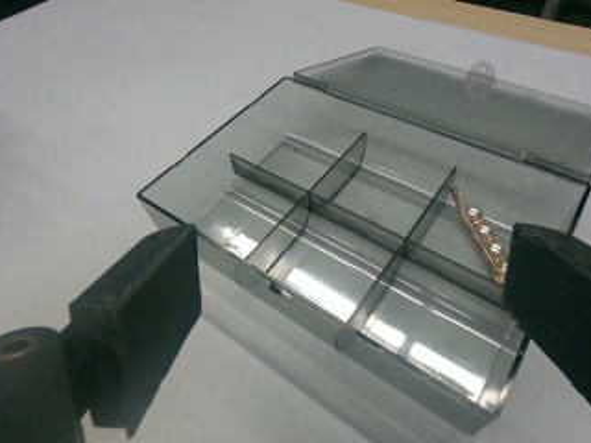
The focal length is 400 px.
(1) From where the camera stands, is the spot at (582, 205) or the small gold-coloured metal strip at (481, 233) closer?
Solution: spot at (582, 205)
(2) Checking: how far is the spot at (0, 167) from my camera right now (mm)?
Solution: 302
(3) Say the depth of the spot at (156, 19). Give it in mm.
Solution: 435
(4) For the spot at (466, 314) and the spot at (429, 126), whose distance to the camera is larger?
Solution: spot at (429, 126)
